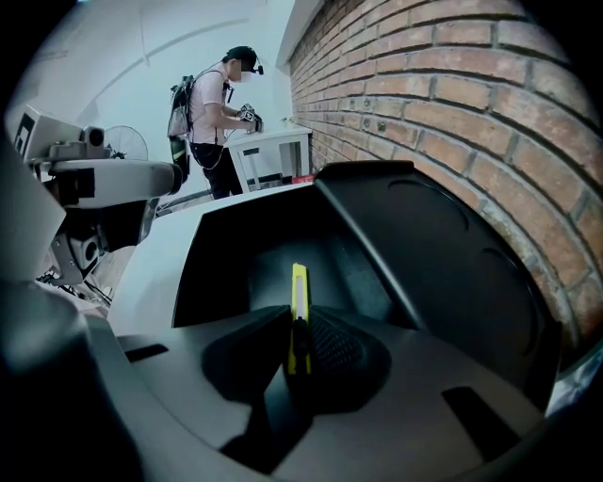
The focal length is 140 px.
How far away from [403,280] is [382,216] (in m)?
0.05

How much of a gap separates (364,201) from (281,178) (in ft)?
6.62

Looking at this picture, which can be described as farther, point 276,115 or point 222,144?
point 276,115

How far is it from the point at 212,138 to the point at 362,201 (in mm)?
1060

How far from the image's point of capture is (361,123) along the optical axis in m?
0.37

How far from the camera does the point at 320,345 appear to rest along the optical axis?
0.08 meters

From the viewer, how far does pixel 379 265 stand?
0.225 feet

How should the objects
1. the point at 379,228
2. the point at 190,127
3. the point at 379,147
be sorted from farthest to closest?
the point at 190,127 → the point at 379,147 → the point at 379,228

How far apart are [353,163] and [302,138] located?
0.97 meters

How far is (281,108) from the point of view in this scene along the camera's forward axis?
1.23 metres

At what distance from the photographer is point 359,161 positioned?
0.13 m

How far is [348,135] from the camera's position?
0.47 m

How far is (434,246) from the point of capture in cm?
7.3

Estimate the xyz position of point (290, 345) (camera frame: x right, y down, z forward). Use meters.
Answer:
(-0.010, 0.086, 0.096)

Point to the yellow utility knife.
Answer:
[299, 286]

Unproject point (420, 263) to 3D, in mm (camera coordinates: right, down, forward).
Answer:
(66, 14, 66)

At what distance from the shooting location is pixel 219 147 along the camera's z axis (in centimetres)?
76.1

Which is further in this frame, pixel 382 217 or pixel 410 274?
pixel 382 217
